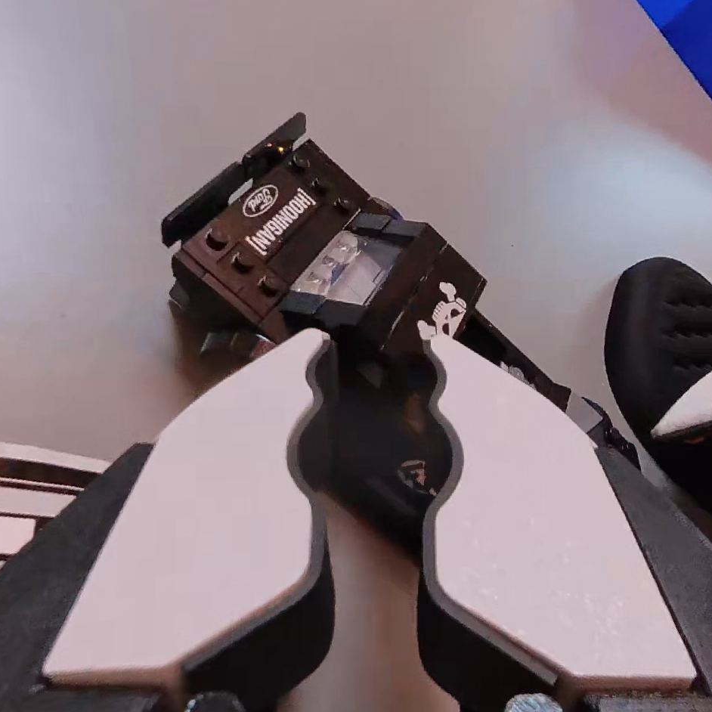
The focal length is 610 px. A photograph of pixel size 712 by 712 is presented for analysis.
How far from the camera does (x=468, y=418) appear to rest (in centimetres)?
9.9

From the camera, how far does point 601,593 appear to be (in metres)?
0.069

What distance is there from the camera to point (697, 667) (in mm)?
61

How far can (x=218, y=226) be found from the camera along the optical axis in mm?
148

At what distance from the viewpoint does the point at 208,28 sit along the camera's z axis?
0.220m

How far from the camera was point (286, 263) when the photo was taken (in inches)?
6.09
